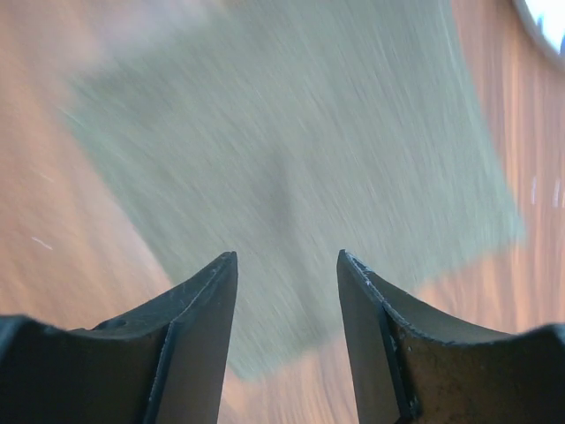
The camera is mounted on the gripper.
Seen from the camera, point (122, 123) lies at a depth of 23.2 centimeters.
Relative to the camera, point (252, 211) sits at a depth of 25.0 centimeters.
Between point (122, 123) and point (307, 192), the distance is 13.5 centimeters.
The vector from point (235, 40) to point (169, 79) has a length of 5.1 centimeters.
The segment joining point (252, 211) and point (208, 306) has a length of 15.7 centimeters.
